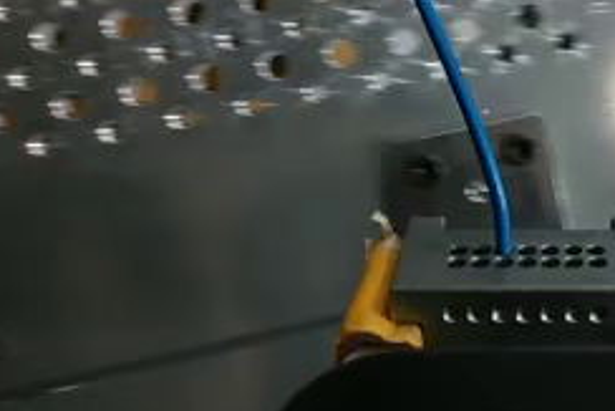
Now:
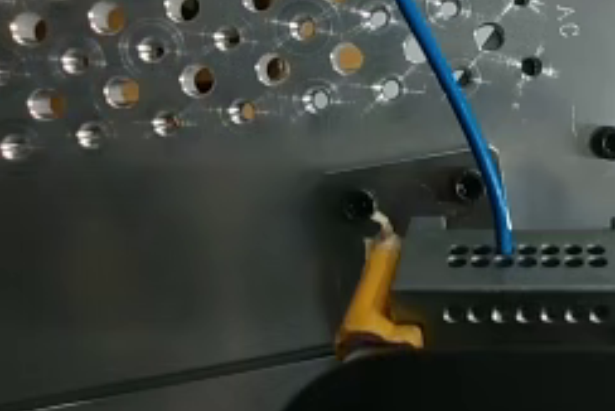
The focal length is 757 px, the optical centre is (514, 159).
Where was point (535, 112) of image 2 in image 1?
[573, 82]
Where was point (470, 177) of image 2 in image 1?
[525, 142]
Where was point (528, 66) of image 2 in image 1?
[564, 41]
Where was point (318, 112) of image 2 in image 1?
[379, 91]
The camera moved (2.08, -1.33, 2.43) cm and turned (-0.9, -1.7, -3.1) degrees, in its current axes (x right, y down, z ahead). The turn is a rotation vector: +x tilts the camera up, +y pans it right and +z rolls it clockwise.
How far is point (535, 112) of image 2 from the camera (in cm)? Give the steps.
In image 1: (573, 82)
Lens distortion: small
Without the rotation = (573, 82) rotated by (0.9, 1.7, 3.1) degrees = (600, 74)
Parallax in x = 600 − 535 = 65 px
Pixels from centre = 600 − 514 = 86 px
Depth = (focal length × move right − pixels from centre × move ahead) / parallax = (757 × 2.08 − 86 × 2.43) / 65 = (1574.56 − 208.98) / 65 = 1365.58 / 65 = 21.0 cm
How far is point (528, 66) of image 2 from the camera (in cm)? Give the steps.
In image 1: (564, 41)
Lens distortion: small
Without the rotation = (564, 41) rotated by (0.9, 1.7, 3.1) degrees = (593, 32)
Parallax in x = 593 − 528 = 65 px
Pixels from centre = 593 − 514 = 79 px
Depth = (focal length × move right − pixels from centre × move ahead) / parallax = (757 × 2.08 − 79 × 2.43) / 65 = (1574.56 − 191.97) / 65 = 1382.59 / 65 = 21.3 cm
